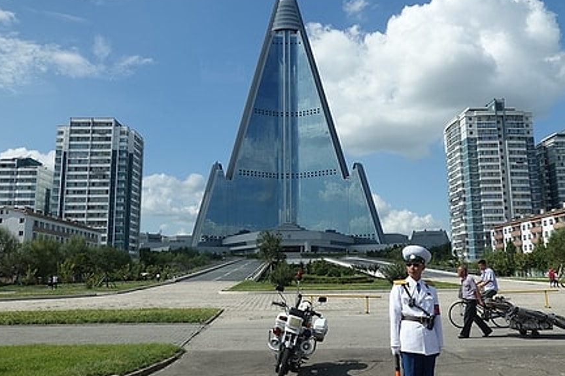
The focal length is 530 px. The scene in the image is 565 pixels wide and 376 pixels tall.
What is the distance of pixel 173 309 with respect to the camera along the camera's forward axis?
18056 mm

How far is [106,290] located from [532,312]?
2722 centimetres

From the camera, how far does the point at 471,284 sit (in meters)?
11.4

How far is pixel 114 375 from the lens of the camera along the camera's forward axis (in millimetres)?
7491

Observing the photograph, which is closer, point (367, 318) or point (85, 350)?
point (85, 350)

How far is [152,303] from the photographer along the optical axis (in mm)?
22892

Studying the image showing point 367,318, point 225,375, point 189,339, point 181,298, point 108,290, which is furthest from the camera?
point 108,290

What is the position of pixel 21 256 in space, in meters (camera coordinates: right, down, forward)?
(-24.91, 6.56, 51.92)

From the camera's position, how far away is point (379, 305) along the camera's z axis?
20.5 m

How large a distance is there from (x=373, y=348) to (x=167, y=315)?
7.61 m

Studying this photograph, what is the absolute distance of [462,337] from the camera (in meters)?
11.1

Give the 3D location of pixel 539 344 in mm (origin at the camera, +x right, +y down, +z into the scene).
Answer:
(4864, 2962, 9967)

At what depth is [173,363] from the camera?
8.87 meters

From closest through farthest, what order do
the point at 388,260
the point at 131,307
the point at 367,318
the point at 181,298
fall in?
the point at 367,318 → the point at 131,307 → the point at 181,298 → the point at 388,260

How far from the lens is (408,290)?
5.56 meters

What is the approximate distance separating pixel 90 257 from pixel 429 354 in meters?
55.8

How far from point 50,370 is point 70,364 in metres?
0.49

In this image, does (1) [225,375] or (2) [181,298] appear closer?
(1) [225,375]

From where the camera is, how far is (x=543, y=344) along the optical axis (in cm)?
996

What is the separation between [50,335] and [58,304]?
1146 cm

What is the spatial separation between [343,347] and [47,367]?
5078mm

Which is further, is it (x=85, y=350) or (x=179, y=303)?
(x=179, y=303)

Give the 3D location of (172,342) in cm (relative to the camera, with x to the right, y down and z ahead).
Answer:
(-224, 316, 1101)
